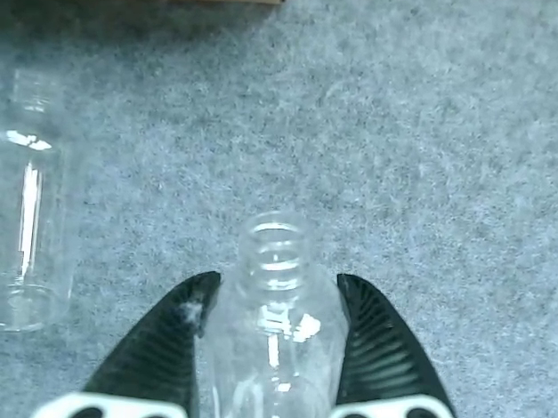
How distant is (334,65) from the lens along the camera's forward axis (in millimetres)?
180

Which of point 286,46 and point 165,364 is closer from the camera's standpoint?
point 165,364

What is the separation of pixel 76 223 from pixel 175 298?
0.121 metres

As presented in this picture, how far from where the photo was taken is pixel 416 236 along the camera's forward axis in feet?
0.669

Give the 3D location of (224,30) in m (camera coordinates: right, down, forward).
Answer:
(-0.024, -0.078, 0.176)

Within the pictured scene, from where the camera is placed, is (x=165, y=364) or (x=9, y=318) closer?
(x=165, y=364)

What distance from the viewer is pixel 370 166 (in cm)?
19.4

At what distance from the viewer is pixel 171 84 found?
0.183 metres

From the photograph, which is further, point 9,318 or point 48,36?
point 9,318

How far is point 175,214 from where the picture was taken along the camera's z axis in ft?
0.659

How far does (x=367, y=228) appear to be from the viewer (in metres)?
0.203

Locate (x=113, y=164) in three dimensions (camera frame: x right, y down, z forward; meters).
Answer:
(-0.078, -0.021, 0.193)

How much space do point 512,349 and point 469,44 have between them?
167 millimetres

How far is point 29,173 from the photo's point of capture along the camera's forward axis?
0.638 ft

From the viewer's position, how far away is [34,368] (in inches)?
8.98

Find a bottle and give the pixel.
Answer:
[278, 349]

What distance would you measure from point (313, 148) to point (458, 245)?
0.299 feet

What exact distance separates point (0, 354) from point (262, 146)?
0.610 ft
